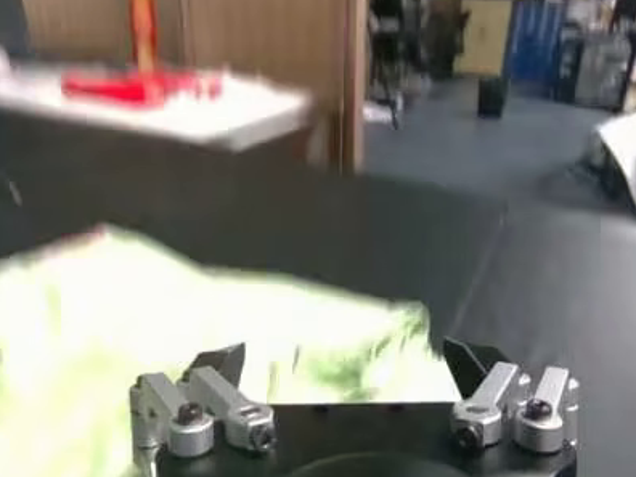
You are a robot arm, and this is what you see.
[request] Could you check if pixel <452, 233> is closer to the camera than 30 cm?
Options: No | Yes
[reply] No
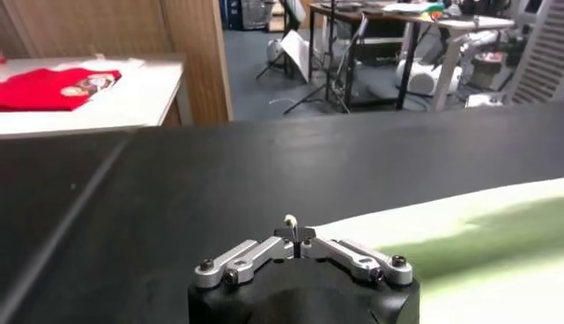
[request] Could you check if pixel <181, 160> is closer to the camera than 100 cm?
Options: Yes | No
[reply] Yes
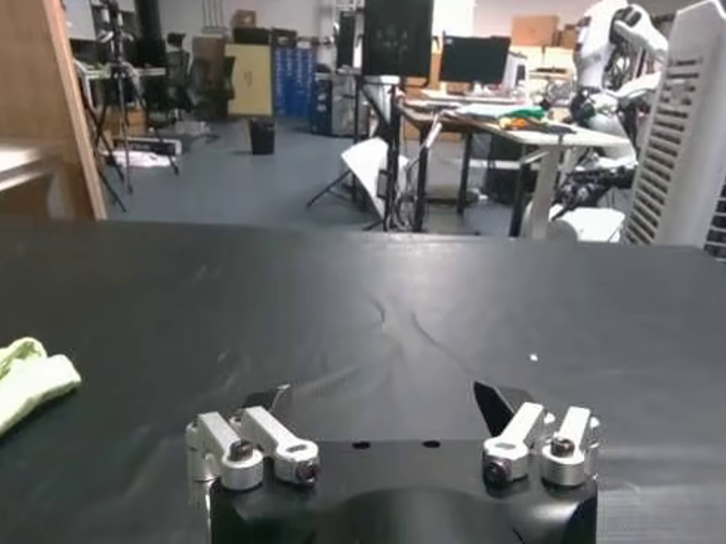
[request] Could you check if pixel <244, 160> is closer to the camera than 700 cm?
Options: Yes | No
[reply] Yes
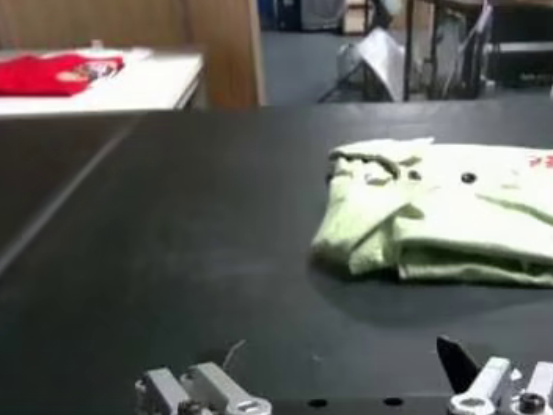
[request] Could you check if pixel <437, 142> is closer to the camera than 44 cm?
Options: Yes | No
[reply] No
